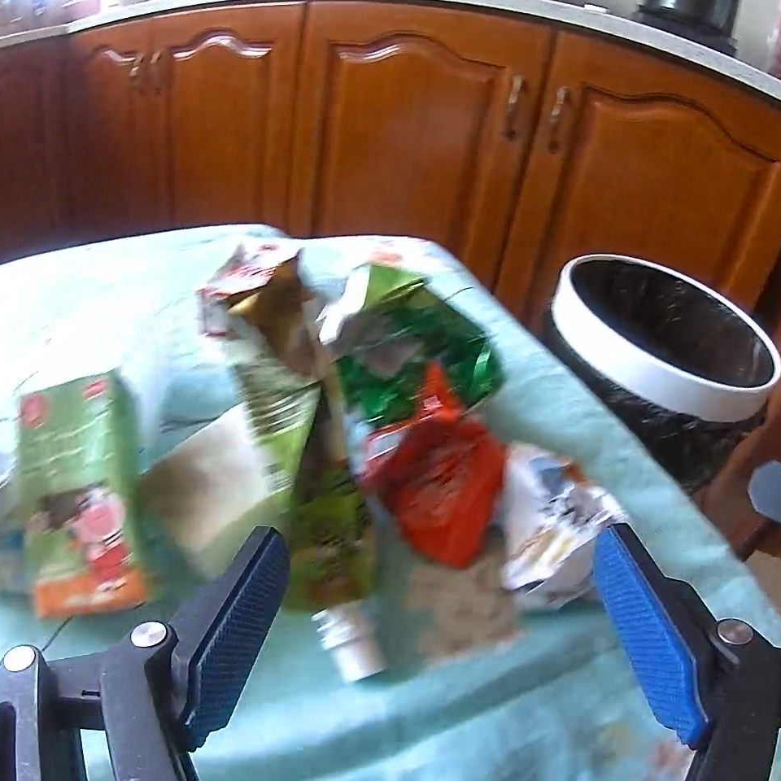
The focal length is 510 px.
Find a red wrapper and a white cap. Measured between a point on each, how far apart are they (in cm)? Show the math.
Red wrapper: pixel (446, 487), depth ≈ 21.7 cm
White cap: pixel (354, 649), depth ≈ 17.0 cm
Difference in the image plane ≈ 6.4 cm
Depth difference = 21.7 − 17.0 = 4.7 cm
Distance = √(difference in the image plane² + depth difference²) = √(6.4² + 4.7²) = 7.9 cm
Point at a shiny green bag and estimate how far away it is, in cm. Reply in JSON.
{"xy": [426, 347], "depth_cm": 24.9}
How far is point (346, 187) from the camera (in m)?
0.977
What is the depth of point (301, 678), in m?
0.173
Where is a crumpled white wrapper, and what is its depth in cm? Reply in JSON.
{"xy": [556, 518], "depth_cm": 18.4}
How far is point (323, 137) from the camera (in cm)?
92.7
